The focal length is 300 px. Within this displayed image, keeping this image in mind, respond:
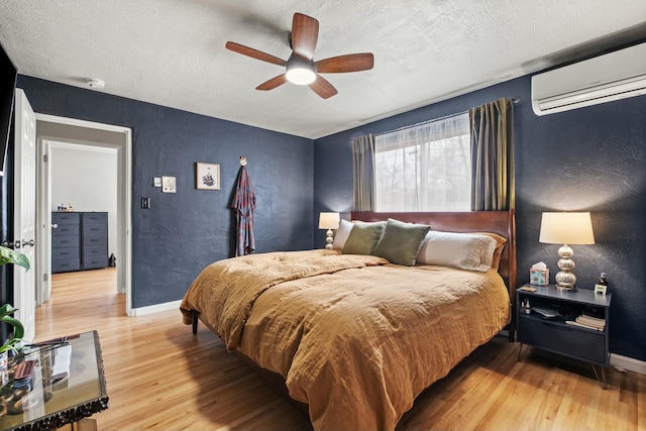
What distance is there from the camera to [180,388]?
195cm

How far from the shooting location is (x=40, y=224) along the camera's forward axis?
390cm

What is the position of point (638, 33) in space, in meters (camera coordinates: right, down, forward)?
(2.26, -1.30, 2.13)

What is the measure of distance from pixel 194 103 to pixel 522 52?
3.29 m

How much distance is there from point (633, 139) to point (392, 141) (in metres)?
2.20

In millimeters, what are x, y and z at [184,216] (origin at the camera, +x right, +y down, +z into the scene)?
(-1757, 13, 3764)

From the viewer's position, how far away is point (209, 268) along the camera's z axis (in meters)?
2.63

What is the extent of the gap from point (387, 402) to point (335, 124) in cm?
375

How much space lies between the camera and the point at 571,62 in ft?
8.11

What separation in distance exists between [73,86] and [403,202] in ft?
12.4

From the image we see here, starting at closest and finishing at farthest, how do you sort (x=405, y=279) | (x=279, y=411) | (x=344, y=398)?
(x=344, y=398), (x=279, y=411), (x=405, y=279)

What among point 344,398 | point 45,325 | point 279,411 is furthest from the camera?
point 45,325

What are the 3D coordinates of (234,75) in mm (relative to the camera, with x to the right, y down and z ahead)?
(-827, -1314, 2783)

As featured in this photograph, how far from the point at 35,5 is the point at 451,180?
3591 mm

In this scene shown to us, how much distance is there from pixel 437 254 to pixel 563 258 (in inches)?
36.8

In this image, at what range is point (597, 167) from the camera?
2346mm

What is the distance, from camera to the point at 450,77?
9.19ft

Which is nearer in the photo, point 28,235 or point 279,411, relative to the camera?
point 279,411

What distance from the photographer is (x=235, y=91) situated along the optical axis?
3.15 metres

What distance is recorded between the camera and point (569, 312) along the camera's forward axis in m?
2.29

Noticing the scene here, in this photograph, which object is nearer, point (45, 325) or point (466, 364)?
point (466, 364)

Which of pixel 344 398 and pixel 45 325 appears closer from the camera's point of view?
pixel 344 398

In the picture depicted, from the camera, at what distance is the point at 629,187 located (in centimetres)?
221
